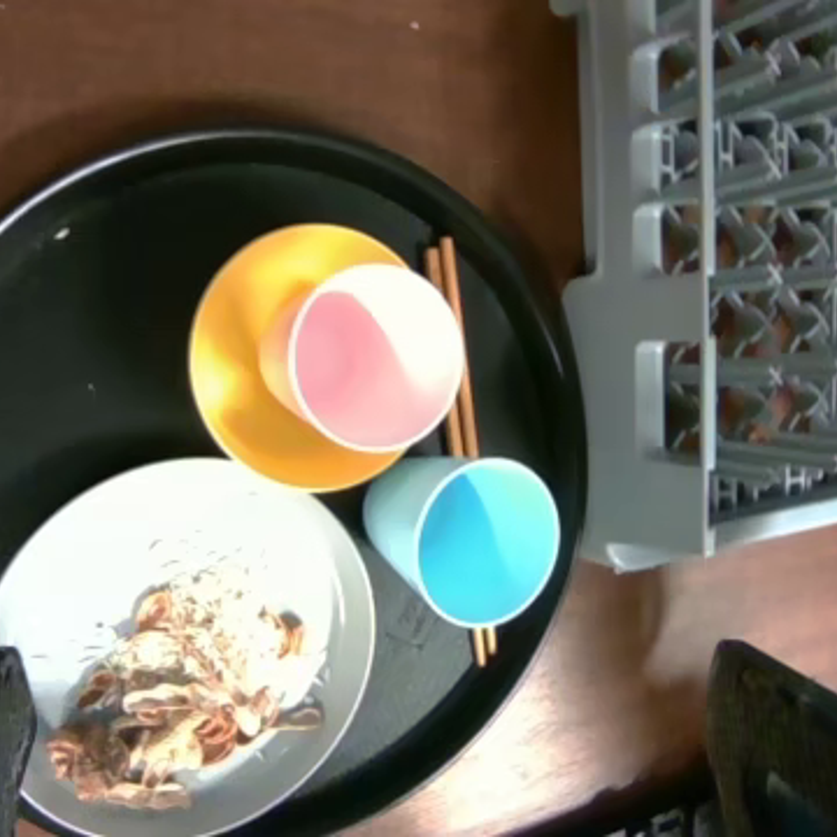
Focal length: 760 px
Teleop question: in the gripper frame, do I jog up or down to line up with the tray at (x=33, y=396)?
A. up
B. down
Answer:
B. down
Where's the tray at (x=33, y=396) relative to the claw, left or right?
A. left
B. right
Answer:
A. left
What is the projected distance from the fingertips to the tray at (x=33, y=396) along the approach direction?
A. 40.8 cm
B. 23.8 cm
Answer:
B. 23.8 cm
